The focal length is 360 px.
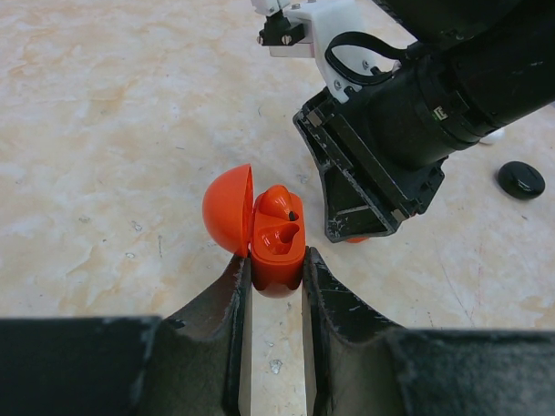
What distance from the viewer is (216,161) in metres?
0.330

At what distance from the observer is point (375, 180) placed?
0.214 m

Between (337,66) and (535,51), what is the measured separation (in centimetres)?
9.8

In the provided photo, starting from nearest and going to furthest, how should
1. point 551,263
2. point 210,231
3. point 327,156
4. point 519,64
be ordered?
point 210,231, point 519,64, point 327,156, point 551,263

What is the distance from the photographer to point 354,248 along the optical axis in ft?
1.003

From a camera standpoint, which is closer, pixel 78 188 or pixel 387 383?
pixel 387 383

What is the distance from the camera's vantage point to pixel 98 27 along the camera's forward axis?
412 millimetres

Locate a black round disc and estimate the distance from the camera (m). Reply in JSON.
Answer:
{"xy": [520, 179], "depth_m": 0.385}

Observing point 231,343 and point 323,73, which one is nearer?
point 231,343

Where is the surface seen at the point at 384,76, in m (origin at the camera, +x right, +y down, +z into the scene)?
(0.065, -0.080, 0.216)

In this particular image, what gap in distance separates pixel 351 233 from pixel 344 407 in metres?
0.215

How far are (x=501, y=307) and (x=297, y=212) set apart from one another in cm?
25.5

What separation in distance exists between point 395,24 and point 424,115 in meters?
0.503

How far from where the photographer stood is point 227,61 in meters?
0.427

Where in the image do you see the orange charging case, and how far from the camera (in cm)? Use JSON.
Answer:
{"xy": [275, 251], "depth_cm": 13.0}

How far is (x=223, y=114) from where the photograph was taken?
37.0 centimetres

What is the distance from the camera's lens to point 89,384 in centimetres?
3.1

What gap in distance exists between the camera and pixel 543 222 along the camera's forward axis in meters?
0.379

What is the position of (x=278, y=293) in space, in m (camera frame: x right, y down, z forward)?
(0.000, 0.032, 0.132)
